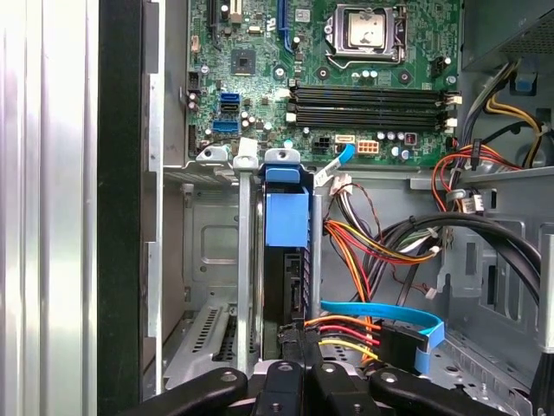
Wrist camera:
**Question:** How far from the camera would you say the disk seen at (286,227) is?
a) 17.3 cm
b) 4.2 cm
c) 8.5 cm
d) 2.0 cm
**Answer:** a

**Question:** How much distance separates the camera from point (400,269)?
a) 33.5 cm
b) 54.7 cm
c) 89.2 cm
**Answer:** a

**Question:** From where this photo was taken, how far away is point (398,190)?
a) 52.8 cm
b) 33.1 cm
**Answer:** b

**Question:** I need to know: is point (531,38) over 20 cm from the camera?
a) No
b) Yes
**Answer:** b

